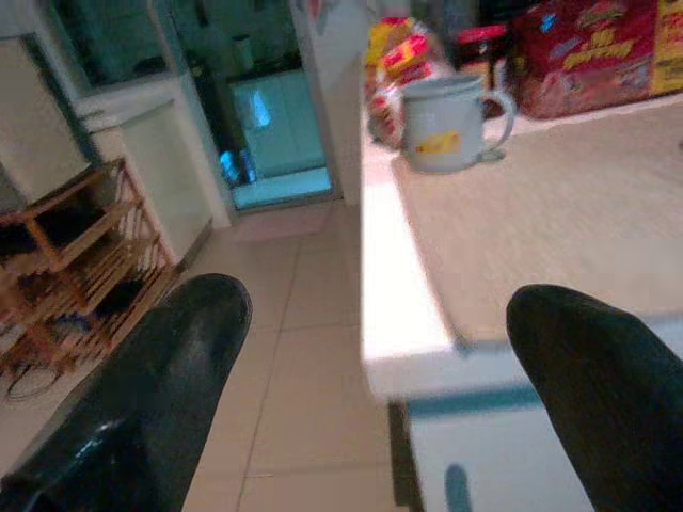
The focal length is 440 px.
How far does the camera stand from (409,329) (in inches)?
9.77

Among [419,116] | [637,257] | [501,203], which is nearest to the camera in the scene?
[637,257]

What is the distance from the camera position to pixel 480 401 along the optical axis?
0.268m

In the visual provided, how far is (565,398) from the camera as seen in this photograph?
0.269ft

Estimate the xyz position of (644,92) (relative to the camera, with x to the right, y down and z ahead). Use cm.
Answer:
(33.7, -18.7, 48.6)

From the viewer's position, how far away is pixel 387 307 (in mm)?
269

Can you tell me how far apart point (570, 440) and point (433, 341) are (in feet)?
0.508

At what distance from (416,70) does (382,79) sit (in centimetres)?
3.9

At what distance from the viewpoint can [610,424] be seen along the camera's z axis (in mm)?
69

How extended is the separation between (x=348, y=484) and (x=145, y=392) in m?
0.994

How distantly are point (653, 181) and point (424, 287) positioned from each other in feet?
0.711

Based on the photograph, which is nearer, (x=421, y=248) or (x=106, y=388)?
(x=106, y=388)

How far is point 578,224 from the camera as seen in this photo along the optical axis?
0.309 m

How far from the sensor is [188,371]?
71 millimetres

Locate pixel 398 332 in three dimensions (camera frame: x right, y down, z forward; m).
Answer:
(0.030, 0.043, 0.248)

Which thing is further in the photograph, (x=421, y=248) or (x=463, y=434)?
(x=421, y=248)

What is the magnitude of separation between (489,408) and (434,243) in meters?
0.120

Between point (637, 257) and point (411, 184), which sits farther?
point (411, 184)

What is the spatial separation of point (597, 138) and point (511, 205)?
16.9 centimetres

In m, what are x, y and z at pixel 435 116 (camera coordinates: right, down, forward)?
(0.084, -0.132, 0.407)

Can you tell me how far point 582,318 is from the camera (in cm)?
8.0

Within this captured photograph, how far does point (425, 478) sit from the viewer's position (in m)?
0.314

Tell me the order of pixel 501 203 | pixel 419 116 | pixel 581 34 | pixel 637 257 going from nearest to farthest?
pixel 637 257
pixel 501 203
pixel 419 116
pixel 581 34
